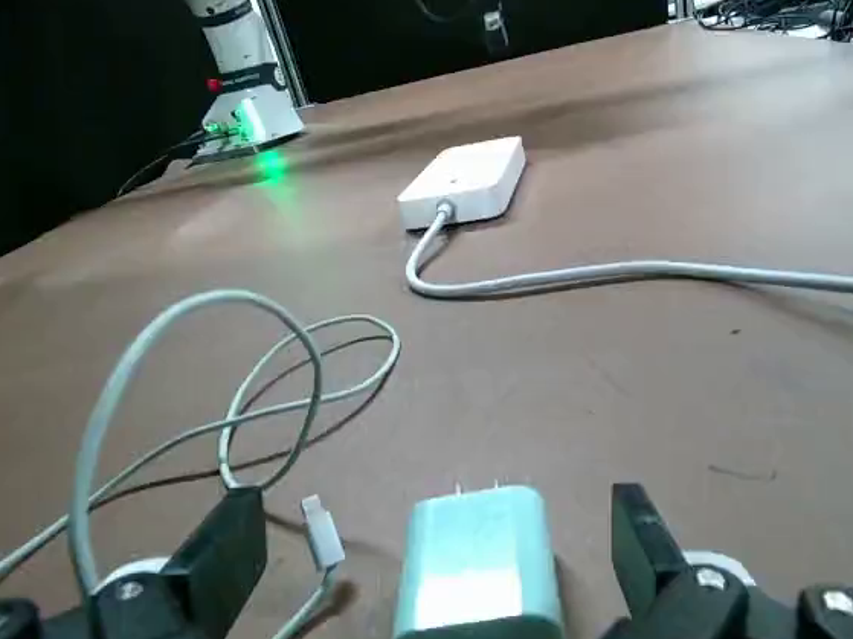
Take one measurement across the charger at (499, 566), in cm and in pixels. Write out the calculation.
Actual span ≈ 4.1 cm
Opposite edges: (403, 566), (554, 566)
Apparent span = 554 - 403 = 151 px
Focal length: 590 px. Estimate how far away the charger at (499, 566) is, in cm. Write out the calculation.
Distance = focal length · actual span / apparent span = 590 · 4.1 / 151 = 16.0 cm
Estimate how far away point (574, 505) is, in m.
0.197
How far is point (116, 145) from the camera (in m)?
1.018
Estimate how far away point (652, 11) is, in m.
1.648
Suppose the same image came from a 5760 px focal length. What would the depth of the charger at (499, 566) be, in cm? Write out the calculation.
Distance = focal length · actual span / apparent span = 5760 · 4.1 / 151 = 156.4 cm
